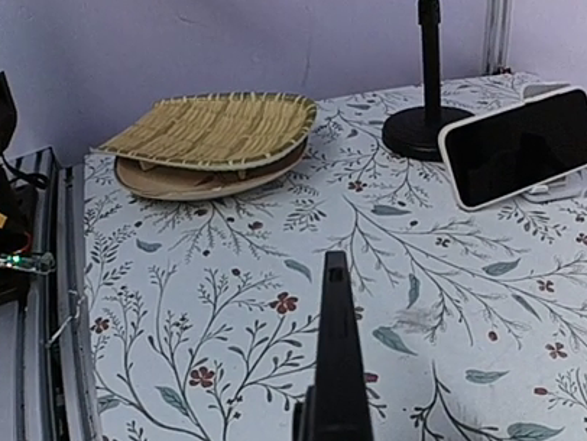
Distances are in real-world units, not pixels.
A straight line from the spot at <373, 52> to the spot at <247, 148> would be 34.9 centimetres long.
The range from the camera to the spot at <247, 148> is 48.7 centimetres.
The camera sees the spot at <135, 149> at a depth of 47.1 centimetres.
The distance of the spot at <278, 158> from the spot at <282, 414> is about 24.5 centimetres.
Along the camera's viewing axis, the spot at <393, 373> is 26.6 centimetres out.
